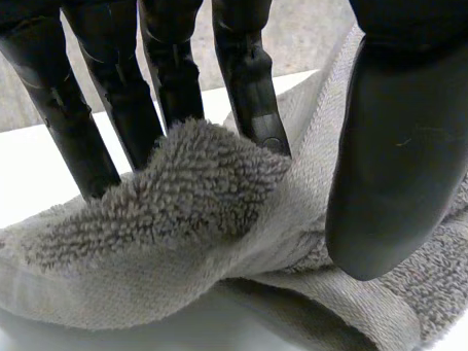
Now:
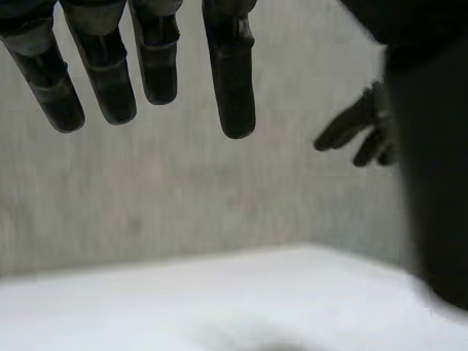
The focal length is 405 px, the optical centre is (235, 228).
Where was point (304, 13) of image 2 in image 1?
out of view
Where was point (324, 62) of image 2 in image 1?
out of view
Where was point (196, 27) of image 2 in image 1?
out of view
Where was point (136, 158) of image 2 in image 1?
out of view
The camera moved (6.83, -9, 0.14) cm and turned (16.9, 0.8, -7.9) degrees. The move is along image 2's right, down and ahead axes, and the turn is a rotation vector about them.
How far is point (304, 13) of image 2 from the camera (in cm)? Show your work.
Match in image 1: out of view, so can't triangulate
Depth ≈ 82.2 cm
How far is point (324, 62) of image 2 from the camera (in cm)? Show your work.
Match in image 1: out of view, so can't triangulate
Depth ≈ 88.0 cm
